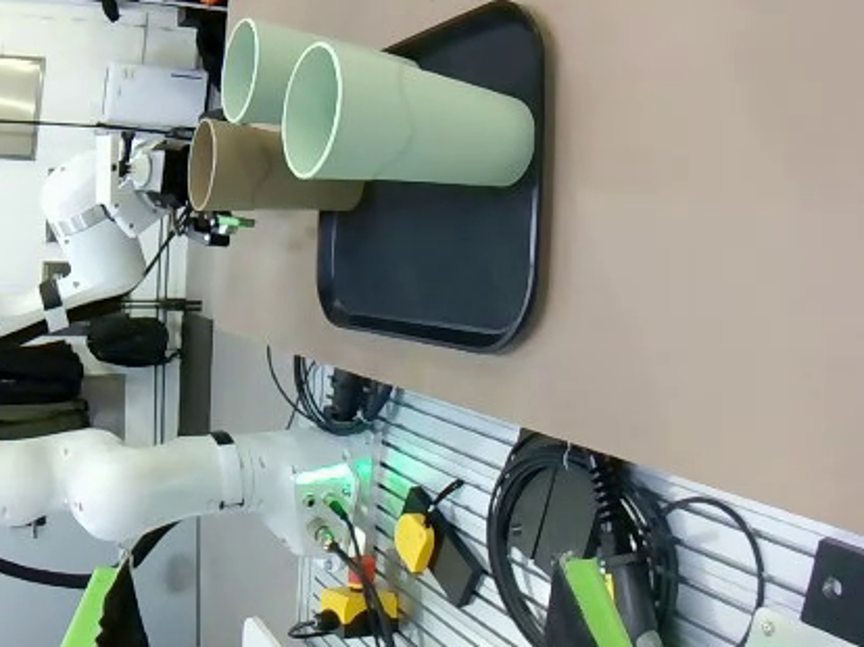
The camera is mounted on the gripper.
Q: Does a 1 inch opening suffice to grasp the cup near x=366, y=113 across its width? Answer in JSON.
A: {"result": false}
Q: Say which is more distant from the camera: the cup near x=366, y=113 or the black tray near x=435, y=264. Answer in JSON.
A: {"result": "black tray"}
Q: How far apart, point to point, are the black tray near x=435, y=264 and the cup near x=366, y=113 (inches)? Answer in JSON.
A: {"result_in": 8.2}
